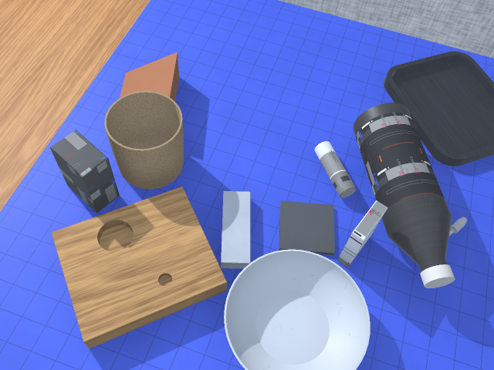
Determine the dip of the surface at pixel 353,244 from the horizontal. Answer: 90 deg.
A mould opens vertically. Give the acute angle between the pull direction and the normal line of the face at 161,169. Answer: 88 deg.
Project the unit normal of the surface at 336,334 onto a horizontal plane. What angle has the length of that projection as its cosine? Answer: 58 deg.
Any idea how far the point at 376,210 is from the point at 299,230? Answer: 4 inches.
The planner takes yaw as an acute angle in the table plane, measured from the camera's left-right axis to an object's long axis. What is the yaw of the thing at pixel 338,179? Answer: 69 deg.
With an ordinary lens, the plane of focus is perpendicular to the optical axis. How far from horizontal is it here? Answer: 32 deg.
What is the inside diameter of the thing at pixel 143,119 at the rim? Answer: 3 inches.
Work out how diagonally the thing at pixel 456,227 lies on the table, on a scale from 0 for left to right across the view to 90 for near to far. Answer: 41 deg.
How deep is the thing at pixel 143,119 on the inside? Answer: 3 inches.
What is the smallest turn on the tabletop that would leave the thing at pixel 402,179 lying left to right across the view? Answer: 82 deg.
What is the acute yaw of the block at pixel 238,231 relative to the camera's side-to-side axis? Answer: 90 deg.
